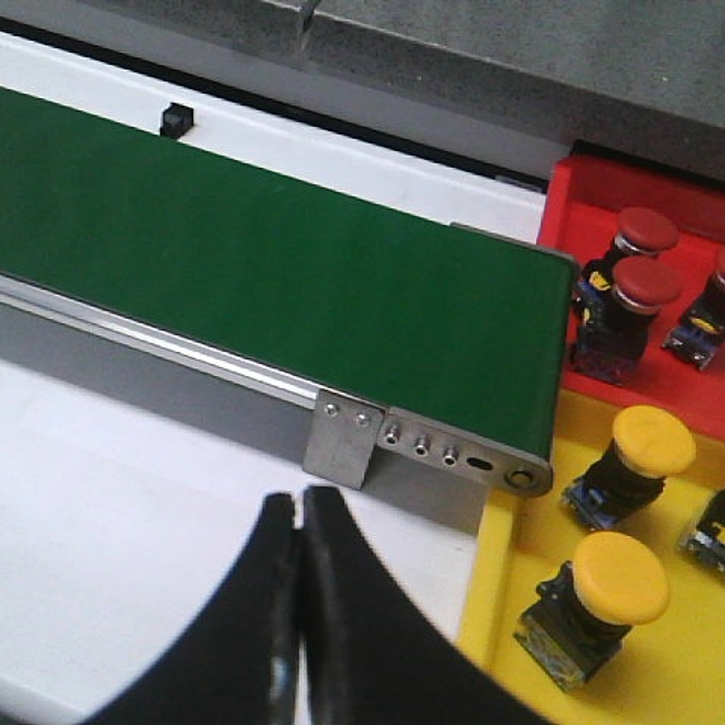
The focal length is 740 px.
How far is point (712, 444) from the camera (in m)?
0.407
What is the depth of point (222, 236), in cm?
41.6
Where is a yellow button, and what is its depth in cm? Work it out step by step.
Location: (617, 574)
Endpoints: (573, 578), (665, 578)
Span in the image = 665 - 573 = 92 px
Actual span: about 3.5 cm
Distance from the camera = focal length * actual span / span in the image = 740 * 3.5 / 92 = 28.2 cm
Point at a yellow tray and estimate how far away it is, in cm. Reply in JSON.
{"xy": [707, 663], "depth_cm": 34.9}
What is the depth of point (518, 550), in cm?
38.0
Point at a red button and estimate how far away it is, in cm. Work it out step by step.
Location: (647, 230)
Endpoints: (620, 229), (677, 229)
Span in the image = 677 - 620 = 57 px
Actual span: about 3.5 cm
Distance from the camera = focal length * actual span / span in the image = 740 * 3.5 / 57 = 45.4 cm
